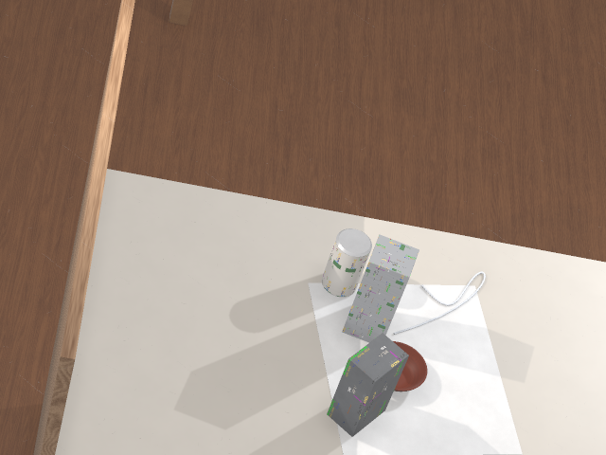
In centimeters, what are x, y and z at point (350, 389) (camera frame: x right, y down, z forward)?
(8.0, 26.9, 299.6)

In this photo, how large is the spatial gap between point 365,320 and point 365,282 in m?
0.095

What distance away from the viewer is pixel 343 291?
324.3cm

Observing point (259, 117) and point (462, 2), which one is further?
point (462, 2)

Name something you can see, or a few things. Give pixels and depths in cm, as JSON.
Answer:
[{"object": "box", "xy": [367, 384], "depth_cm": 295.8}]

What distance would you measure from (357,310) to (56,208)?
4.397ft

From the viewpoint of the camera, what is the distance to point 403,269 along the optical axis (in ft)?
10.067

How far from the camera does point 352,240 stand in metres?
3.191

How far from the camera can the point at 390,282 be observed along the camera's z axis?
3081mm

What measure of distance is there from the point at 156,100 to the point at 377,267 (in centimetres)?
166.9

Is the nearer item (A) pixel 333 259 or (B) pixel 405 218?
(A) pixel 333 259

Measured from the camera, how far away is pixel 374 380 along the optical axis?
294.2 cm

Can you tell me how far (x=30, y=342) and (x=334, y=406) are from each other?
1168 mm

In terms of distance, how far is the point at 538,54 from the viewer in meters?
5.069

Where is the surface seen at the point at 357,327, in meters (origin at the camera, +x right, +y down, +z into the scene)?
(0.097, 0.177, 3.185)

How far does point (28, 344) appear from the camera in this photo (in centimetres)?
400.6

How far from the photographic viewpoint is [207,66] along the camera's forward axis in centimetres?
473.3

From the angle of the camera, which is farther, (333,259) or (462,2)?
(462,2)
